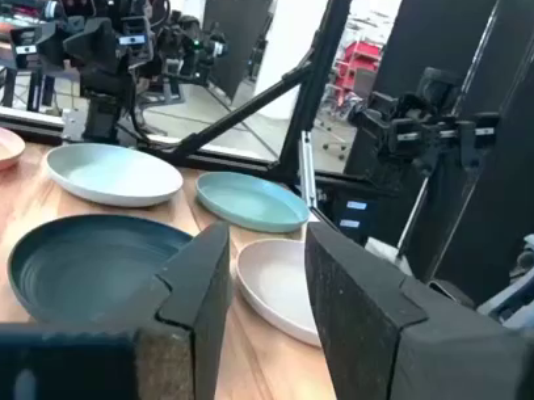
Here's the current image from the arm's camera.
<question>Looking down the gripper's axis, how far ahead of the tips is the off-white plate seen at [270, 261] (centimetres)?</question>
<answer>35.7</answer>
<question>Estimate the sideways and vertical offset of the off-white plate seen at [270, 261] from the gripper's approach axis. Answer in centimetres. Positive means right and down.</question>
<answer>[3.4, 23.2]</answer>
